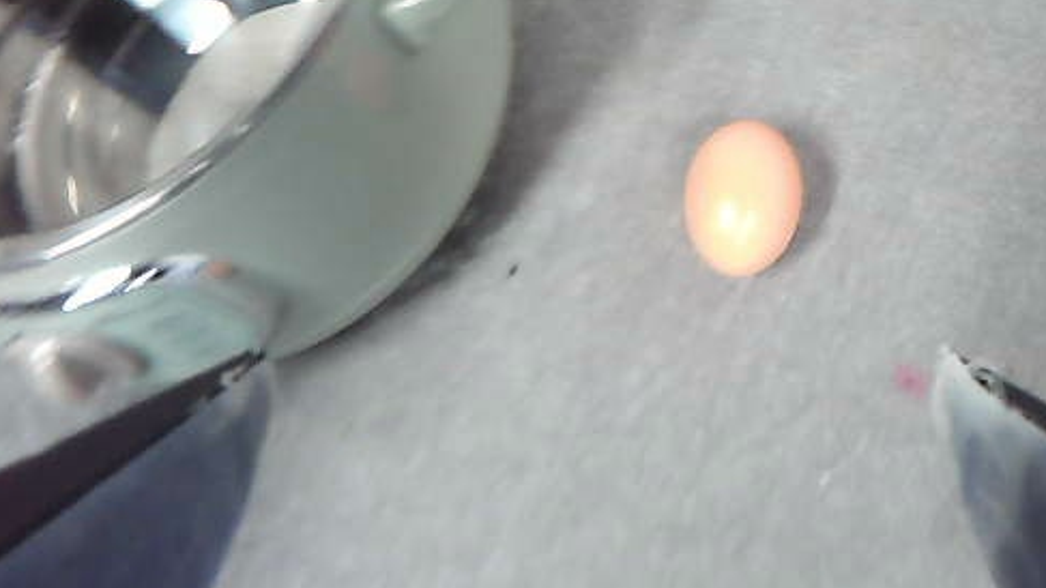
Prompt: I'd like to know the width of the egg near (x=744, y=196). Measure in mm. Digits only.
Response: 43

Prompt: How far is the egg near (x=744, y=196) from me, looking through this camera in mm? Digits only.
Response: 339

